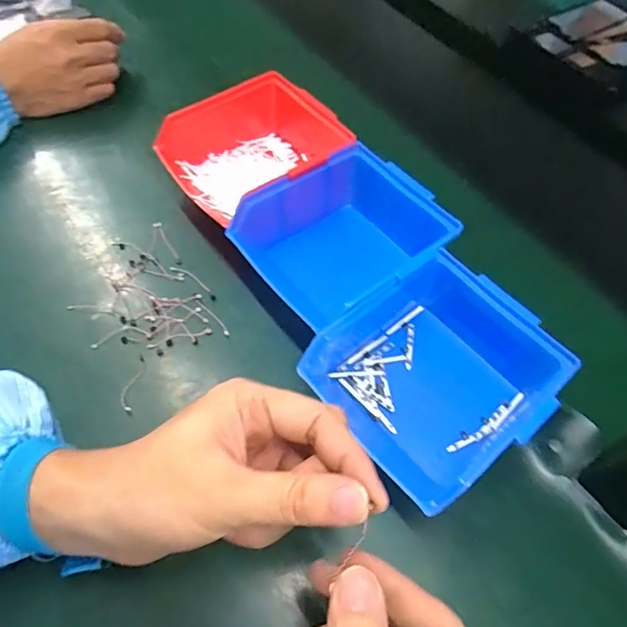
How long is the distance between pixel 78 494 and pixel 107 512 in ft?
0.06

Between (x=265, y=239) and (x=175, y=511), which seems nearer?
(x=175, y=511)

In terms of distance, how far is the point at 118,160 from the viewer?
47.1 centimetres

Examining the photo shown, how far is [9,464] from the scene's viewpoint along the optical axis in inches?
9.08

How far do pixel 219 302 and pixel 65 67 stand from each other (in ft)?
0.94

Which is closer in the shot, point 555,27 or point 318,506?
point 318,506

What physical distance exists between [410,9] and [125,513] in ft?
3.05

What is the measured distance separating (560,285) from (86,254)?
0.43 metres

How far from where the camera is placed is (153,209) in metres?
0.43

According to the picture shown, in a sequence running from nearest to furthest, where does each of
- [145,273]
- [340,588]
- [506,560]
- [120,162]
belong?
1. [340,588]
2. [506,560]
3. [145,273]
4. [120,162]

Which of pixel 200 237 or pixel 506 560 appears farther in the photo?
pixel 200 237

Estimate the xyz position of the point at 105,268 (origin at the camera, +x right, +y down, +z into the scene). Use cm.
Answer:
(-17.0, -3.7, 39.9)

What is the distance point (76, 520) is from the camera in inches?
8.30

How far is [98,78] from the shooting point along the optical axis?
19.28 inches

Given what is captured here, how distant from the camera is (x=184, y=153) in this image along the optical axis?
17.12 inches

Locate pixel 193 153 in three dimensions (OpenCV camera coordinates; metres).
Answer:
(-0.109, -0.145, 0.443)

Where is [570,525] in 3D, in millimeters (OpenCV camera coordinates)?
(164, 135, 310)

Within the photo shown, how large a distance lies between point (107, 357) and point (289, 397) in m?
0.19

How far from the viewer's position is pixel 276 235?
1.344 ft

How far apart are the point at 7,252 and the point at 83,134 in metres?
0.16

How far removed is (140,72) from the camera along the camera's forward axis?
554 millimetres

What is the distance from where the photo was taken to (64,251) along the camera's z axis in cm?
40.5

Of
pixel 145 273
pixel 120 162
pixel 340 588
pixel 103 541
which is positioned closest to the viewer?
pixel 340 588
